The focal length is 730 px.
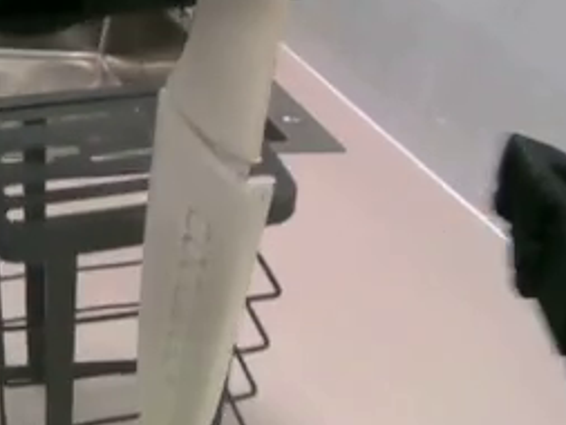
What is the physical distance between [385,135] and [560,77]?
0.576 ft

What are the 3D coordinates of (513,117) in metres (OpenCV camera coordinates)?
(0.238, -0.101, 0.794)

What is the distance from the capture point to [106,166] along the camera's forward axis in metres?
0.284

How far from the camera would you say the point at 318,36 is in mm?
1018

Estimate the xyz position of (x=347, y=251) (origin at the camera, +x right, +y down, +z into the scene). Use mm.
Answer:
(50, 31, 605)

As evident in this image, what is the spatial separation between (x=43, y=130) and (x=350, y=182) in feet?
1.397

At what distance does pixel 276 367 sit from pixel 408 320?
0.118m

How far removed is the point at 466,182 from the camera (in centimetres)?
74.0

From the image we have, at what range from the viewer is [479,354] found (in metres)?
0.543

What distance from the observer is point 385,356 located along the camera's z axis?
519mm

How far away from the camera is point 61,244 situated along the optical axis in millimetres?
275

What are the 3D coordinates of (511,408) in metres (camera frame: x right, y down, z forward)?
(0.147, 0.128, 0.509)

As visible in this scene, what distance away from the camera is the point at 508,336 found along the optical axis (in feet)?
1.855

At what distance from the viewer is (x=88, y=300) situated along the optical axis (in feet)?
1.642

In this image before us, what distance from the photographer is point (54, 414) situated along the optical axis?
329mm

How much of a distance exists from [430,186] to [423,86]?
23.8cm
